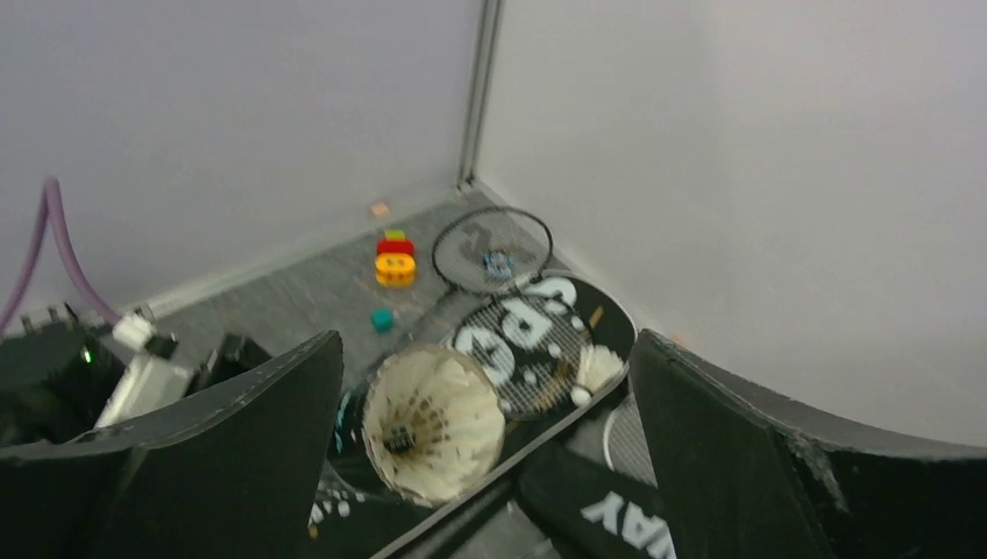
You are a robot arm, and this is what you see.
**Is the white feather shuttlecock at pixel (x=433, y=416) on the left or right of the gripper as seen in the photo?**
left

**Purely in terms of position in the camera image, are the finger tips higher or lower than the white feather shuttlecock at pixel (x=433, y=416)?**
higher

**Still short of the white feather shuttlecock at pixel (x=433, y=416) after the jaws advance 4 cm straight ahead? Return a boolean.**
false

